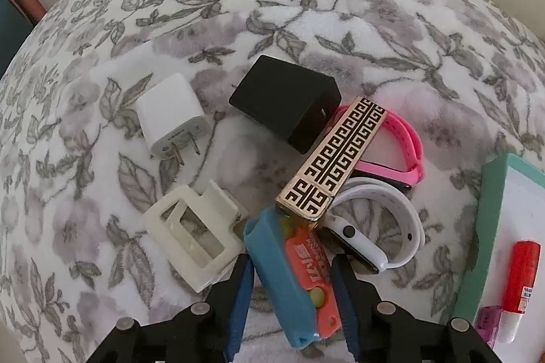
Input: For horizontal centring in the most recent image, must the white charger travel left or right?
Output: Right
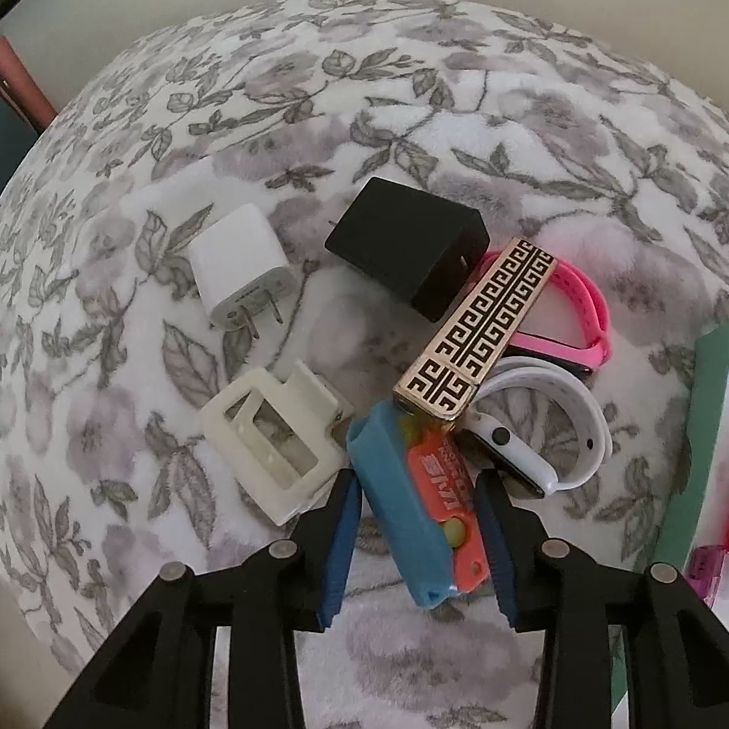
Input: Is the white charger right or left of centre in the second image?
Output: Left
